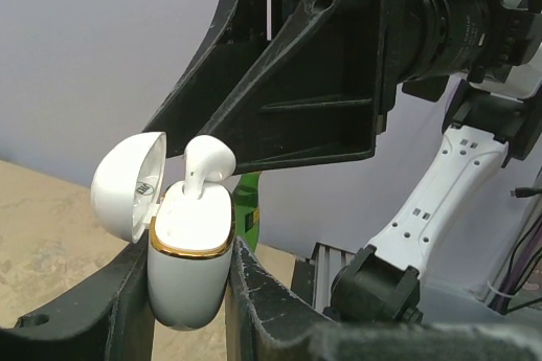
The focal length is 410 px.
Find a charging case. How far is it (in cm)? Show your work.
Location: (192, 231)
Endpoints: (125, 139), (220, 303)
Apparent size = sqrt((220 - 125)**2 + (303 - 139)**2) = 190 px
True size ~ 5.5 cm
Depth = focal length * true size / apparent size = 410 * 5.5 / 190 = 11.9 cm
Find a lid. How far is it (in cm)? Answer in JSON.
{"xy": [127, 182], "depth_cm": 10.5}
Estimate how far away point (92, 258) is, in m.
0.592
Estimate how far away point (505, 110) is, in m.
0.454
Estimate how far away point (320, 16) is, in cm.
14.6
